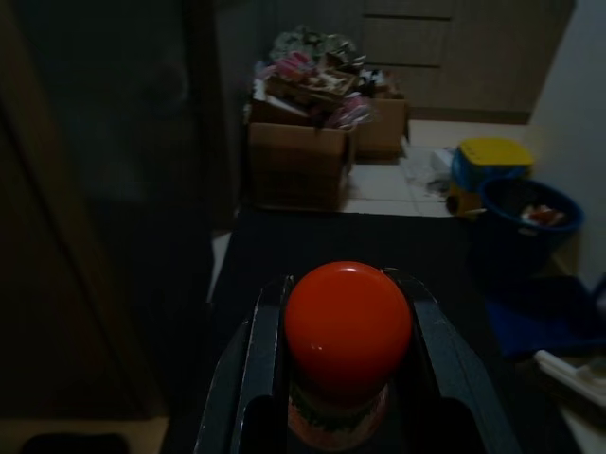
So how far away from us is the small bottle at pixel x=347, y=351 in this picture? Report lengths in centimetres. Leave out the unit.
7.1
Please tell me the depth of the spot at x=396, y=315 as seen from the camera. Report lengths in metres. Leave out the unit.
0.075
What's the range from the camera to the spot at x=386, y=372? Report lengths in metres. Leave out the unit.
0.074
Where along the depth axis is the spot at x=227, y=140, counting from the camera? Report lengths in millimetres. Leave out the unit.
1143
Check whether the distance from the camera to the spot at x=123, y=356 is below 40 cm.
No.
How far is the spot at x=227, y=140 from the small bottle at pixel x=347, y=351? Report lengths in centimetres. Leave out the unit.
112.9
